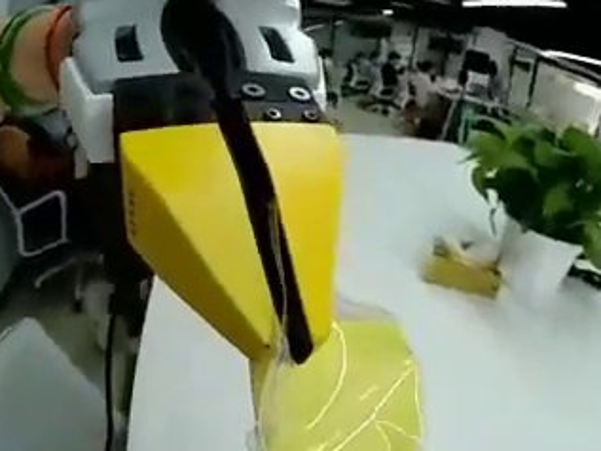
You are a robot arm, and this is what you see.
The yellow silicone block located at <338, 421> — depth (centimetres)? Number only. Answer: 7.0
Tell me which of the potted plant located at <564, 192> and the white table located at <573, 429> sits nearer to the lens. Answer: white table
is point <385, 275> further away than 40 cm from cam
Return a boolean. Answer: True
Which is the far one, point <408, 44> or point <90, 59>? Answer: point <408, 44>
